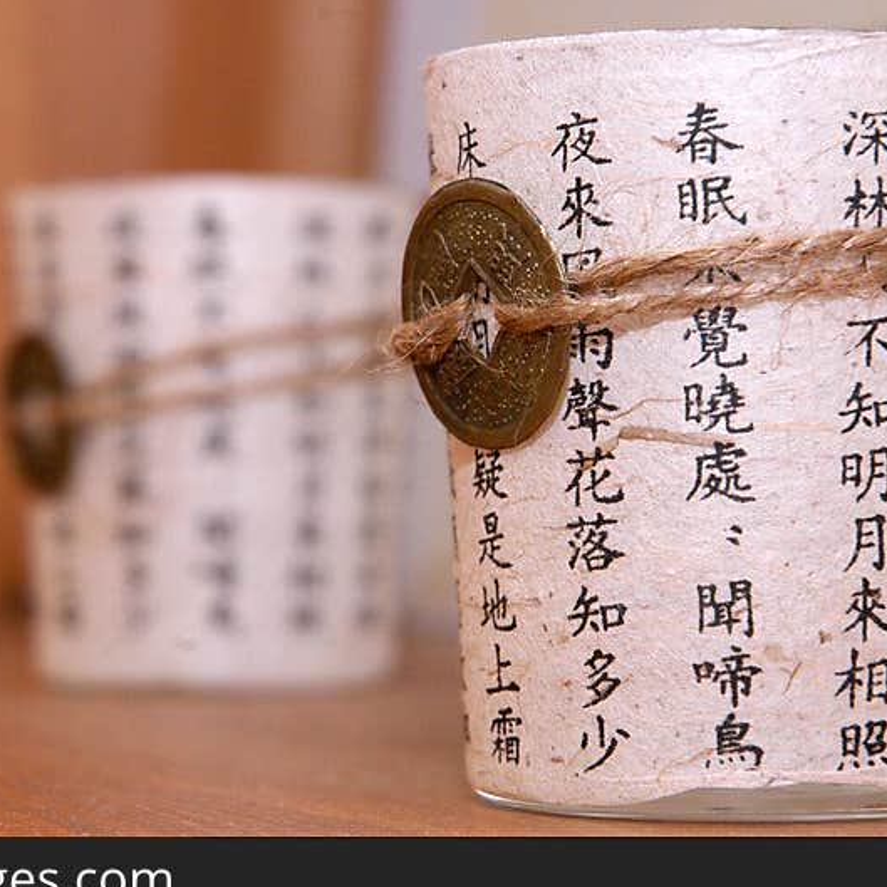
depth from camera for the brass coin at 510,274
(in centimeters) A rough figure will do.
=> 27
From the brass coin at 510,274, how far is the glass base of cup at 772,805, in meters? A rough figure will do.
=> 0.05
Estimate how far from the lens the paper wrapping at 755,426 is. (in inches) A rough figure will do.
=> 10
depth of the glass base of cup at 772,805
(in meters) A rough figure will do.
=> 0.26
